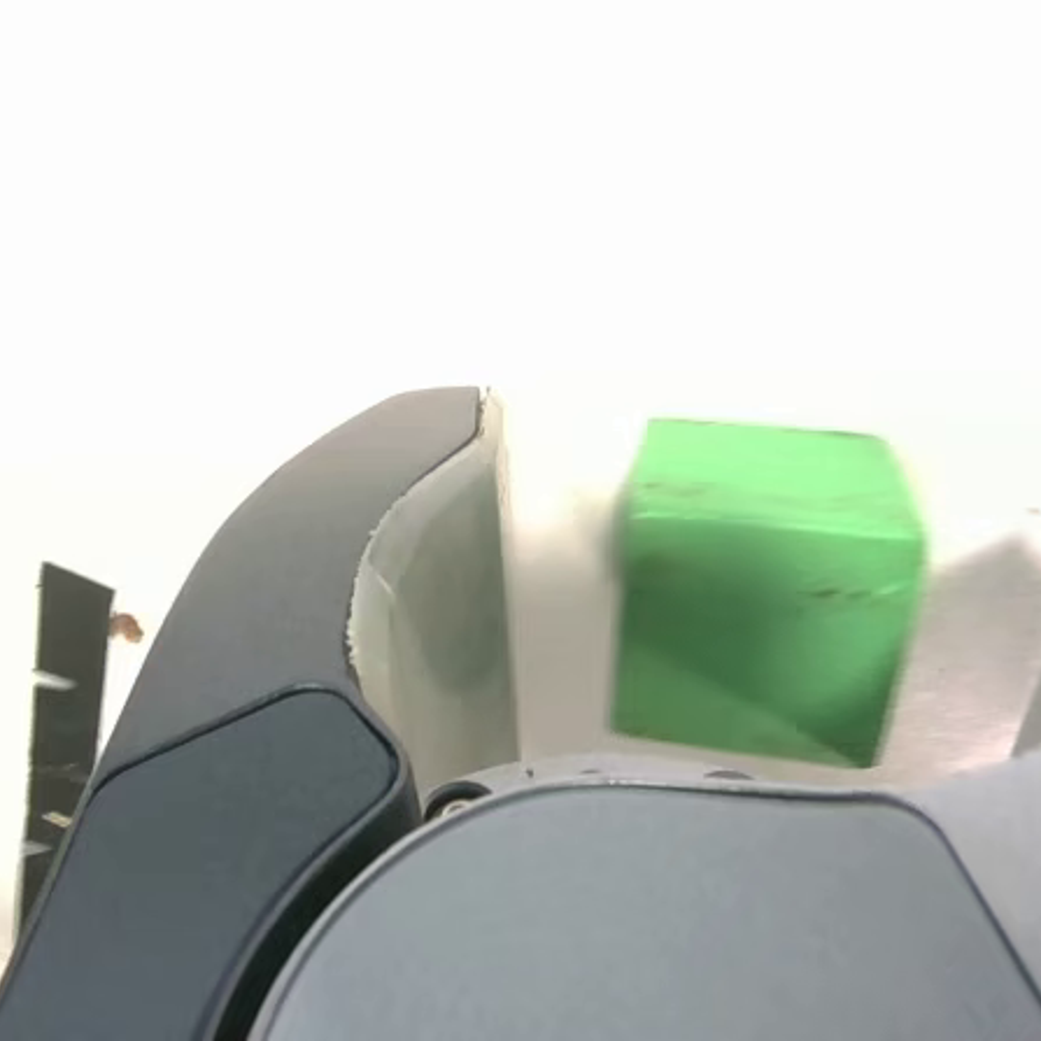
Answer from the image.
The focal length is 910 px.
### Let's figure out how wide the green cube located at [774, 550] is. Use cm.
For the green cube located at [774, 550], the width is 4 centimeters.

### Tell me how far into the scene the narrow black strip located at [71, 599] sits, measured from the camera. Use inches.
From the viewpoint of this photo, the narrow black strip located at [71, 599] is 8 inches away.

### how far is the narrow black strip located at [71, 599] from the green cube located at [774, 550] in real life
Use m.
Between the green cube located at [774, 550] and the narrow black strip located at [71, 599], the distance is 0.16 meters.

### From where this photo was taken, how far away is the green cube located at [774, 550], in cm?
From where the picture was taken, the green cube located at [774, 550] is about 12 centimeters away.

